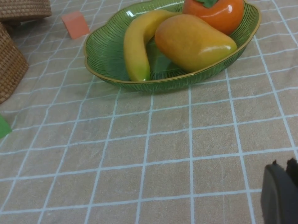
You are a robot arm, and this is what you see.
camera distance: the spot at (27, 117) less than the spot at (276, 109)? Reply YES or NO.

NO.

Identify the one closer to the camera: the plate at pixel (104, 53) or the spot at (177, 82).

spot at (177, 82)

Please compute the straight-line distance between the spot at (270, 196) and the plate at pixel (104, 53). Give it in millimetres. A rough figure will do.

392

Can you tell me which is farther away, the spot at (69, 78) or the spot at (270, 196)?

spot at (69, 78)

